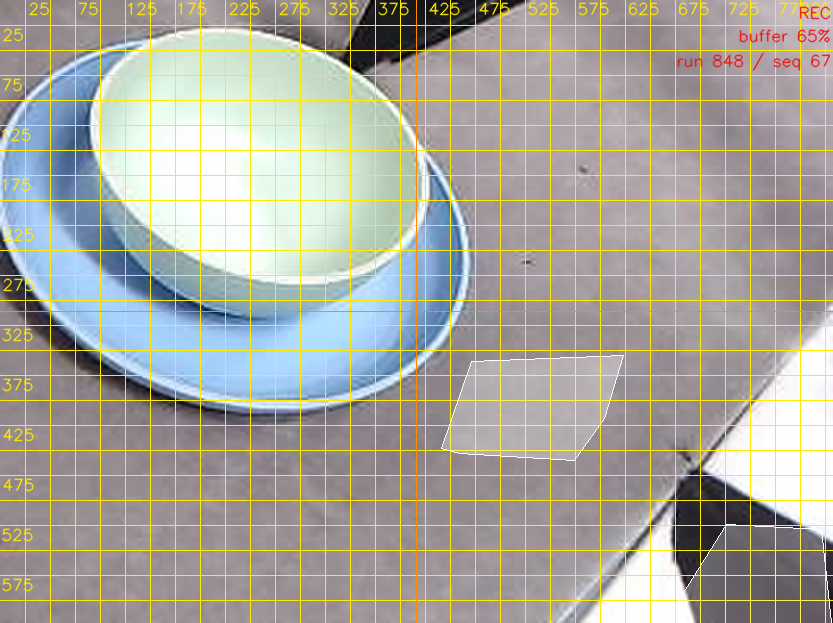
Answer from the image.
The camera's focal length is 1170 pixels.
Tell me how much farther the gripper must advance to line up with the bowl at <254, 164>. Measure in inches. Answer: 15.5 inches
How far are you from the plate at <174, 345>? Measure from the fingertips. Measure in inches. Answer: 13.1 inches
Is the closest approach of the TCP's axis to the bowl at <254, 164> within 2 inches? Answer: no
